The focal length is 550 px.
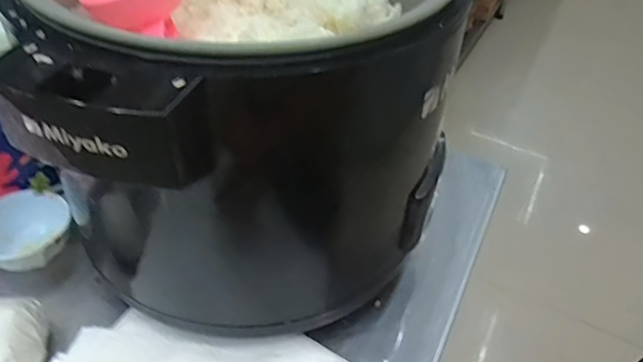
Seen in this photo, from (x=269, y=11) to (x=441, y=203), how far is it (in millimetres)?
373

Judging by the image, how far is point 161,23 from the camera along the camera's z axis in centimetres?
47.2

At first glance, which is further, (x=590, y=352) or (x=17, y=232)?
(x=590, y=352)

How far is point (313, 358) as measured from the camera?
51.5 centimetres

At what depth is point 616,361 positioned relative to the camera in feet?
5.04

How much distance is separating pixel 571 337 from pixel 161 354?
4.276ft

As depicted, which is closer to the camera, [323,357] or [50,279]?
[323,357]

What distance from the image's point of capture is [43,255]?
56.1 centimetres

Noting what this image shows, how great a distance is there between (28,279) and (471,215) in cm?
53.6

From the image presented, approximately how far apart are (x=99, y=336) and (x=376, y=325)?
10.52 inches

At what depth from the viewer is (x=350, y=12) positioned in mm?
443

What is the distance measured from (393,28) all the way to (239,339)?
1.059 feet

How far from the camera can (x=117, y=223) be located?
48.8 cm

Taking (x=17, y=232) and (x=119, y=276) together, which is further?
(x=17, y=232)

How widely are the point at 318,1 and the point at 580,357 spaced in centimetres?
139.7

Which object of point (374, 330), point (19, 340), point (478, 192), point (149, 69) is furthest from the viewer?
point (478, 192)

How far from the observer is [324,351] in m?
0.53

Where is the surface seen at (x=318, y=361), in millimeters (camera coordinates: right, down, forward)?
(-2, 167, 513)

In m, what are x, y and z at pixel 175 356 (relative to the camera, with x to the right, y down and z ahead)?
(-0.134, 0.161, 0.514)

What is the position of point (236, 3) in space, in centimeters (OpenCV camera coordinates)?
(-8.3, -17.5, 53.4)

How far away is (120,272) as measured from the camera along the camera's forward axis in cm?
51.8

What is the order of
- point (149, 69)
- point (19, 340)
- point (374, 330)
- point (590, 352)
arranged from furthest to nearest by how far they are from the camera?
point (590, 352) > point (374, 330) > point (19, 340) > point (149, 69)

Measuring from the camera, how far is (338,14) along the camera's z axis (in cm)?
43.8
